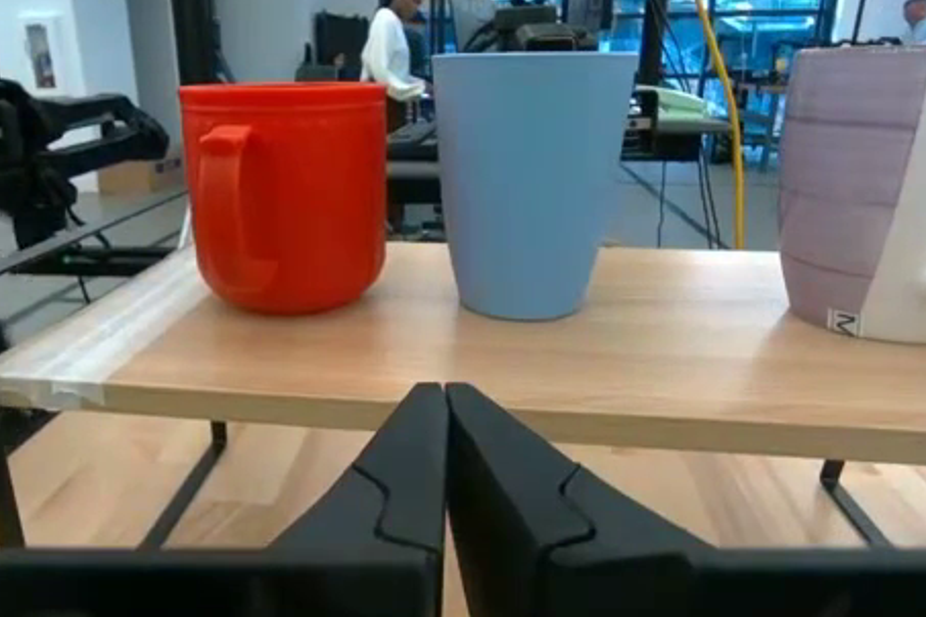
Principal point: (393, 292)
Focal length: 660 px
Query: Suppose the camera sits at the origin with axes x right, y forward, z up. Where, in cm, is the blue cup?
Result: [5.0, 22.9, 6.6]
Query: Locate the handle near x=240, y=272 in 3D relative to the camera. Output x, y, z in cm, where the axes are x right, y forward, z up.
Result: [-5.8, 26.1, 0.9]
